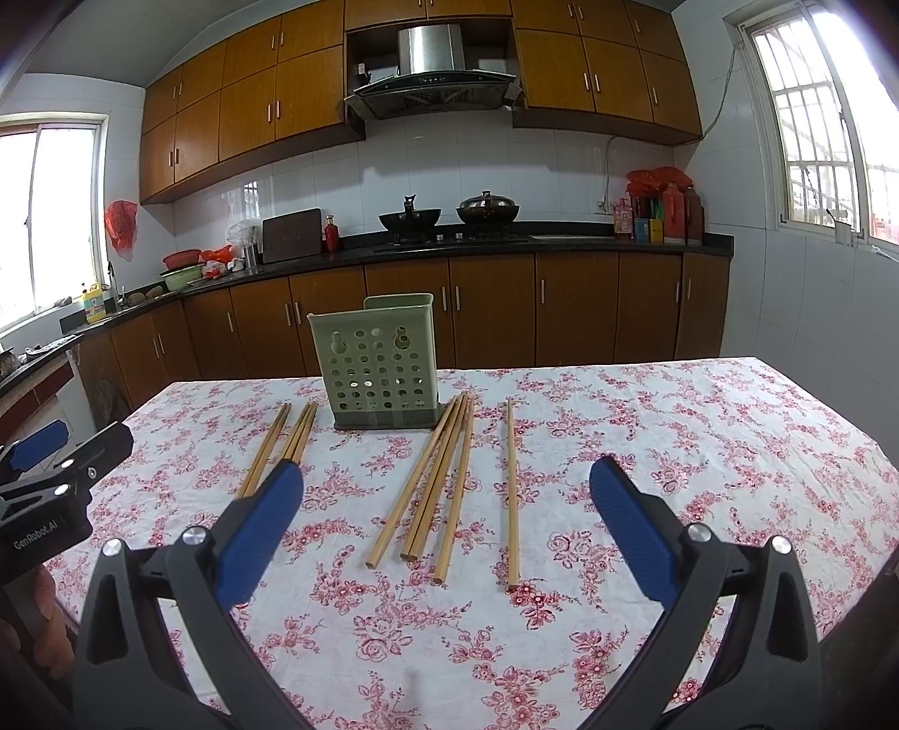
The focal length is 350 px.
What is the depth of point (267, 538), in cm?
7.9
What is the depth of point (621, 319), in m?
1.502
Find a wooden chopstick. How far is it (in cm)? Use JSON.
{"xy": [400, 505], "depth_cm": 26.9}
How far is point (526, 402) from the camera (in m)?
0.431
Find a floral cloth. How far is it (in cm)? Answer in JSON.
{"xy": [560, 634], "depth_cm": 15.4}
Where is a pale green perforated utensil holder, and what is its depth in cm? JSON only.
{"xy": [376, 353], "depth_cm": 35.6}
